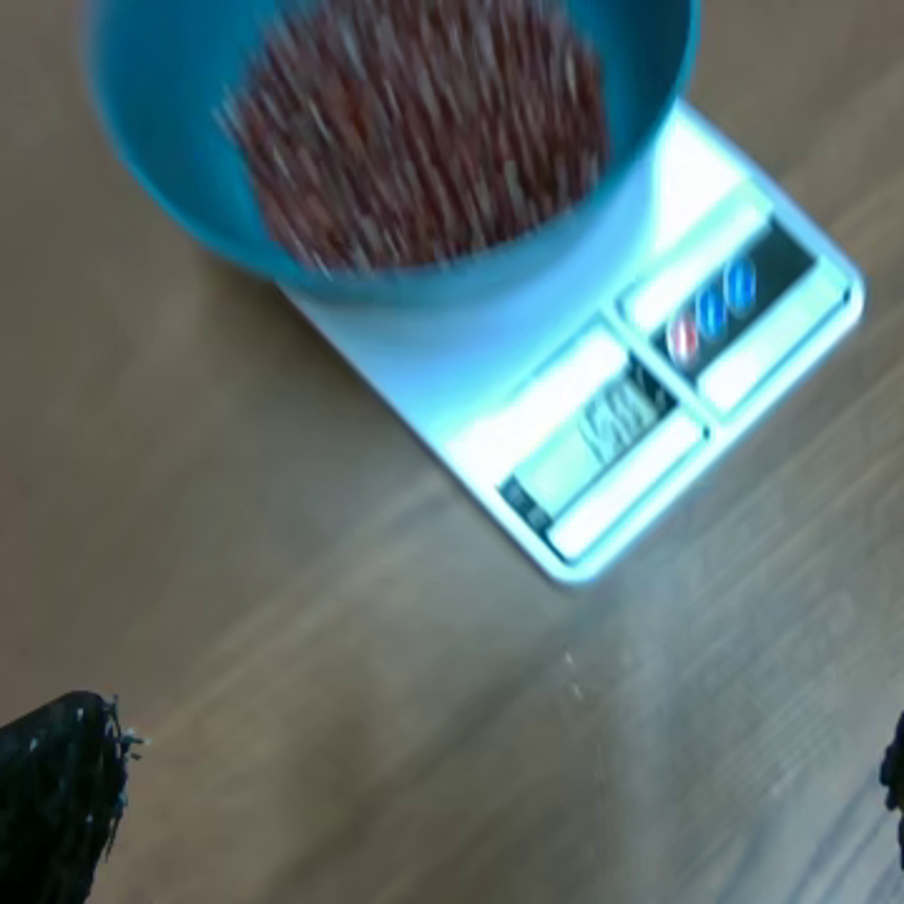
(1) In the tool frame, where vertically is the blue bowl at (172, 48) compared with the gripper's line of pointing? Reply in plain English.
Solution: Approximately 7.5 cm up.
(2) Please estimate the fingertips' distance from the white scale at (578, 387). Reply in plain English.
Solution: I'd put it at 19.4 cm.
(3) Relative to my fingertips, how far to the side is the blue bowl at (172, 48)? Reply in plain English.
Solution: For the blue bowl at (172, 48): 10.7 cm left.
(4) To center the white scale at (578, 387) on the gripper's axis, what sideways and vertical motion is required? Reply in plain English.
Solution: It's 2.1 cm right and 3.0 cm down in the gripper's frame.
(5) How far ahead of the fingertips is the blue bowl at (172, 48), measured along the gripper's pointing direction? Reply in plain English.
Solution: 21.0 cm in the pointing direction.
